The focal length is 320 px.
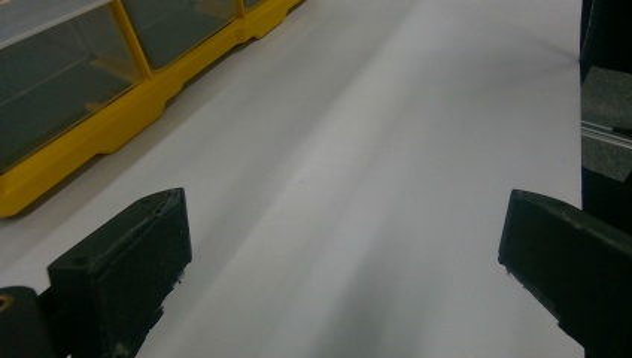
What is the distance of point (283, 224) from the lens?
0.664 feet

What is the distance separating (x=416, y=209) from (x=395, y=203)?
0.014 meters

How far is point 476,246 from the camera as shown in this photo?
193 millimetres

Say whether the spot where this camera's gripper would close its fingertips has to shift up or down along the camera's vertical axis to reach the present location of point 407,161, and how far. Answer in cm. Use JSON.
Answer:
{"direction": "up", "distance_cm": 2.0}

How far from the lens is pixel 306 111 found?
267mm

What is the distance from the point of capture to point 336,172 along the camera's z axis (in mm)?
228

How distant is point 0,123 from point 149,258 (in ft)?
0.636

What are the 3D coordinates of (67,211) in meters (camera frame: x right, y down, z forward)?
(-0.161, 0.021, 0.208)

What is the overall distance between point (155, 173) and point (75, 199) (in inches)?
2.06

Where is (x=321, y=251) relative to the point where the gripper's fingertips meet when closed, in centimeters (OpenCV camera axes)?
(-0.7, 3.5, 7.8)

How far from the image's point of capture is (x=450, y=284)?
7.05 inches

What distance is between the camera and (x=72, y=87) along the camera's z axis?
0.213 m

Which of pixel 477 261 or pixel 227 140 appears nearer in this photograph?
pixel 477 261

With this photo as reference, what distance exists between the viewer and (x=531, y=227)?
0.076 meters

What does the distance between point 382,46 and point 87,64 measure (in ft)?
0.835

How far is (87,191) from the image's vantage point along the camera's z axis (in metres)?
0.217

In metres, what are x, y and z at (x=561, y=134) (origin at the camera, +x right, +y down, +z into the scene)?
(0.192, -0.035, 0.251)

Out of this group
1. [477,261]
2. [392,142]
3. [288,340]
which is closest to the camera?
[288,340]

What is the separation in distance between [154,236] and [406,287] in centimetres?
14.5

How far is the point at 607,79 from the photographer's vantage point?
1121mm

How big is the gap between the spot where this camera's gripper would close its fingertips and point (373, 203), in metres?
0.103

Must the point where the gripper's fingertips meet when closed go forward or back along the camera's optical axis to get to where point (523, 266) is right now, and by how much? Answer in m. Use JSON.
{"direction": "back", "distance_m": 0.035}

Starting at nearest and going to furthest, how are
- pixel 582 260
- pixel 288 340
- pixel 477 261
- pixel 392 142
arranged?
pixel 582 260
pixel 288 340
pixel 477 261
pixel 392 142

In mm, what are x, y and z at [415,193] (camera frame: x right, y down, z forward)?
(66, 9, 217)

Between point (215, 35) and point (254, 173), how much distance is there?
0.157 m

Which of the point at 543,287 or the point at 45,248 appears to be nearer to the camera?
the point at 543,287

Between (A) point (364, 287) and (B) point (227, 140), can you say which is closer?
(A) point (364, 287)
